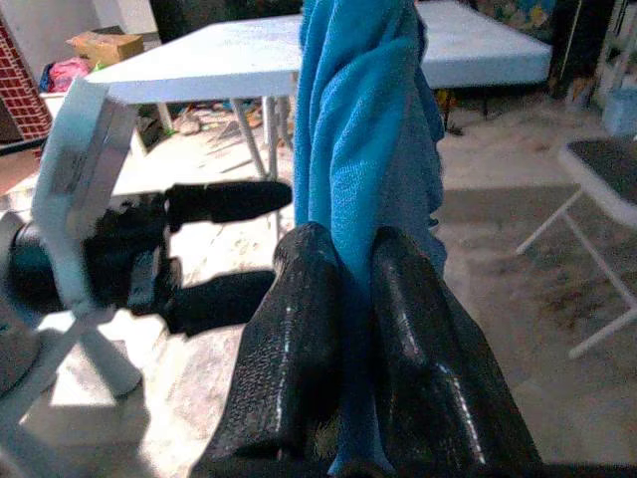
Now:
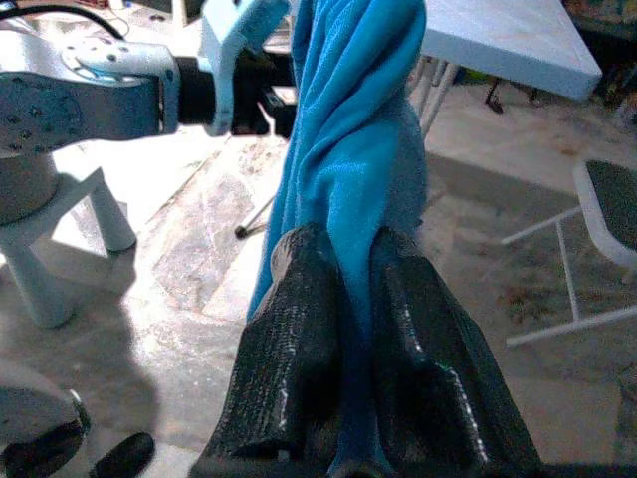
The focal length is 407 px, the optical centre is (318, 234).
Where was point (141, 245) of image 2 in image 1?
[149, 379]
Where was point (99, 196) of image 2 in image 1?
[91, 342]
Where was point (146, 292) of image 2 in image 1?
[165, 430]
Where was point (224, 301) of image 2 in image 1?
hidden
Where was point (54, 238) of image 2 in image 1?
[51, 402]
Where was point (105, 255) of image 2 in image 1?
[111, 403]
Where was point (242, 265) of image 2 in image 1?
hidden
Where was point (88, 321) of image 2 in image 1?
out of view
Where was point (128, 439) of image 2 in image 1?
out of view
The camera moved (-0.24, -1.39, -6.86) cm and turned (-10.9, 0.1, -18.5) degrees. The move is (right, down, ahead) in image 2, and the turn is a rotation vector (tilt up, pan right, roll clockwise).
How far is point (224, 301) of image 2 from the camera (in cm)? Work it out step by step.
Same point in image 1: hidden, so can't triangulate
Depth ≈ 105.3 cm
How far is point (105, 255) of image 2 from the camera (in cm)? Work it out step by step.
Same point in image 1: (111, 403)
Lens distortion: small
Corrected for the turn = (111, 403) rotated by (10.9, -0.1, 18.5) degrees = (90, 250)
Shift in x = 90 - 105 = -15 px
Pixels from centre = 90 - 318 = -228 px
Depth = (focal length * move right - pixels from centre * move ahead) / shift = (407 * (-0.24) - (-228) * (-6.86)) / (-15) = (-97.68 - 1564.08) / (-15) = -1661.76 / (-15) = 110.8 cm
